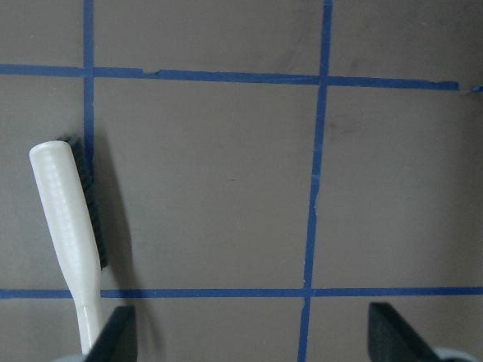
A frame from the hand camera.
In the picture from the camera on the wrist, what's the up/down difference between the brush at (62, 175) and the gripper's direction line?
Up by 3.9 centimetres

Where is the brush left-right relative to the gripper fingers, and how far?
Left by 15.8 centimetres

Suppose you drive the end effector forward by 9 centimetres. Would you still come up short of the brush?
Yes

